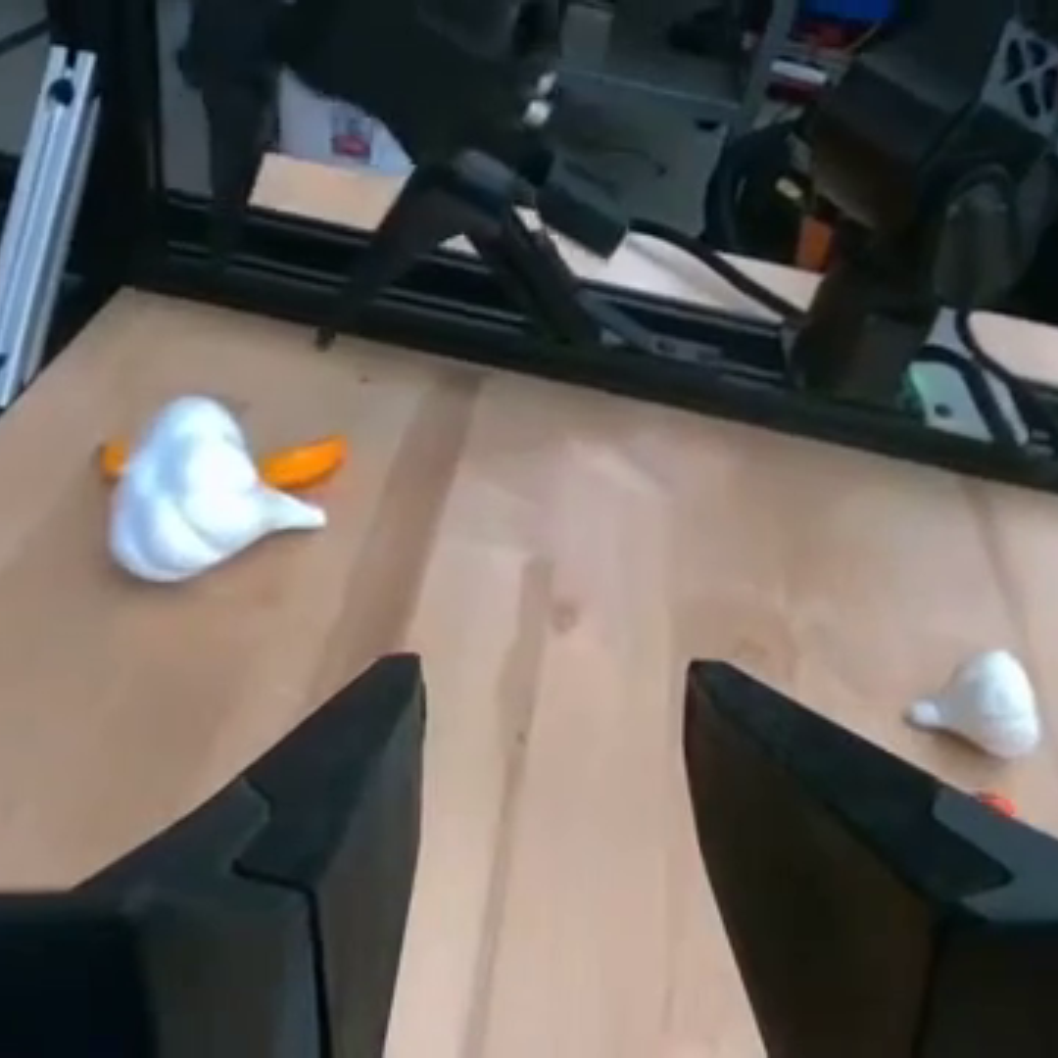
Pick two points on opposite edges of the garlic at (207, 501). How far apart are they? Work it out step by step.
True size: about 5.4 cm
Edge pixels: (133, 573), (251, 459)
Size in pixels = sqrt((251 - 133)^2 + (573 - 459)^2) = 164 px
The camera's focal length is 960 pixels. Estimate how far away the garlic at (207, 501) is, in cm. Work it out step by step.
Depth = focal length * true size / size in pixels = 960 * 5.4 / 164 = 31.6 cm
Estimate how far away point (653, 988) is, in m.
0.255
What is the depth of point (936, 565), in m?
0.407
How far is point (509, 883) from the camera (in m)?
0.271
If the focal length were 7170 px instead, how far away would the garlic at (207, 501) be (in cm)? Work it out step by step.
Depth = focal length * true size / size in pixels = 7170 * 5.4 / 164 = 236.1 cm
